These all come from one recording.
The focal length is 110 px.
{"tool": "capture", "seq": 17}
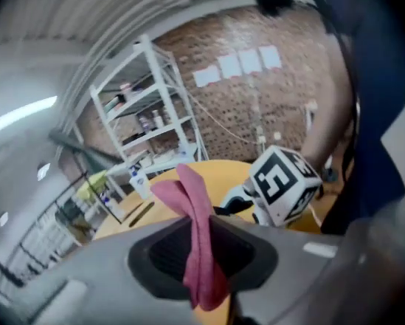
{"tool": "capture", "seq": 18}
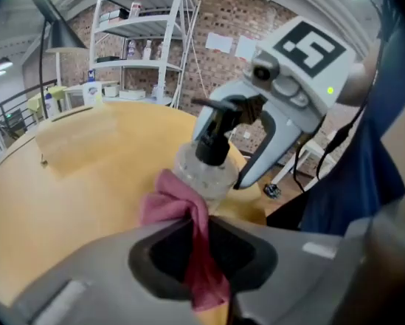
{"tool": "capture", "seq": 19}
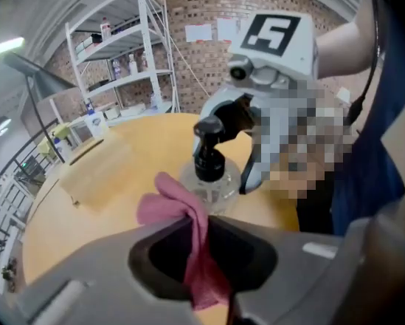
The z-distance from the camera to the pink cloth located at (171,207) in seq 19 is eleven centimetres.
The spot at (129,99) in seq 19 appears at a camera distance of one hundred thirty-one centimetres.
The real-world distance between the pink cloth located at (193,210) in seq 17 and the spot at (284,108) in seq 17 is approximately one hundred sixty-one centimetres.
